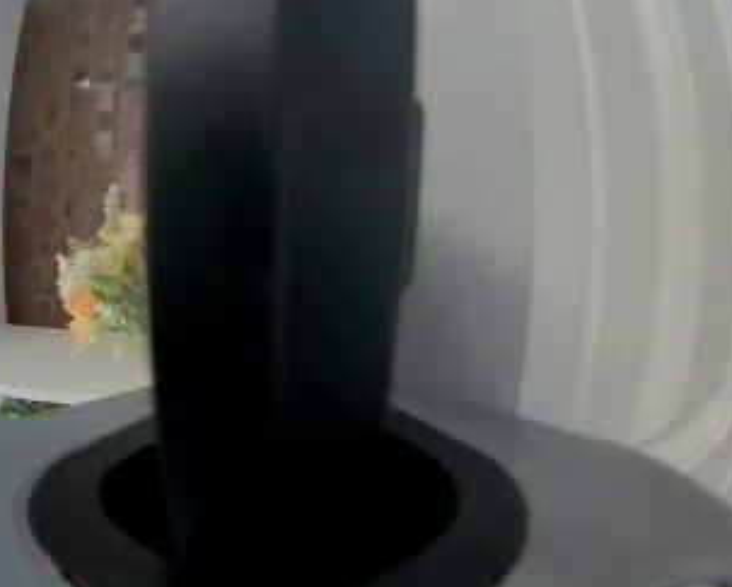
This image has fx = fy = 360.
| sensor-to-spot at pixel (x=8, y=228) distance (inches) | 20.5 |
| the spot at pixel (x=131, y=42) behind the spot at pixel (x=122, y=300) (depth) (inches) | 4.7 |
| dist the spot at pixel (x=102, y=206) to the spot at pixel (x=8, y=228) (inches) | 8.8 |
